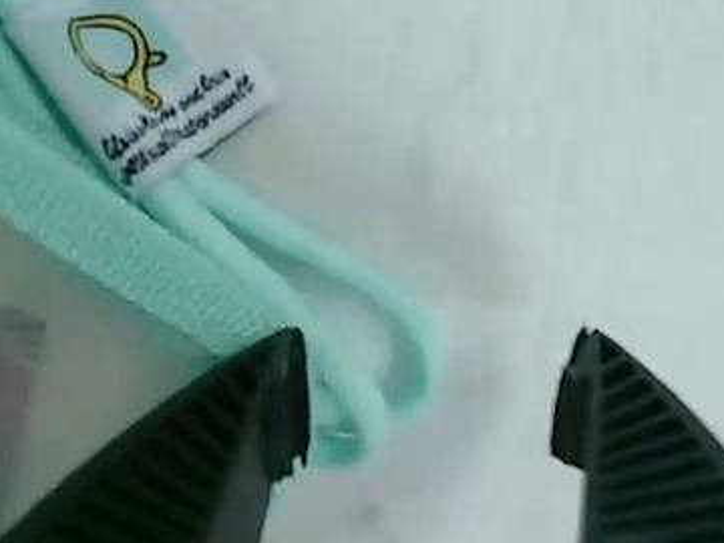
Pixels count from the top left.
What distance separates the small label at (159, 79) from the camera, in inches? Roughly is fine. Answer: approximately 5 inches
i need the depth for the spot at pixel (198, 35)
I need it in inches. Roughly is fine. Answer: approximately 5 inches
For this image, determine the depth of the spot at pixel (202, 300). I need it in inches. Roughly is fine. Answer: approximately 5 inches
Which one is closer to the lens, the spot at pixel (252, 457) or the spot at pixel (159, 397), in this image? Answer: the spot at pixel (252, 457)
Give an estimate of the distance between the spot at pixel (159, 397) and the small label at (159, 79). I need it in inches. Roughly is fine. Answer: approximately 2 inches
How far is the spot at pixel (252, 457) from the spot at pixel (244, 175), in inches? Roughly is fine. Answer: approximately 2 inches
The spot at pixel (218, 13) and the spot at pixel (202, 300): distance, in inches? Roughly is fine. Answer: approximately 2 inches
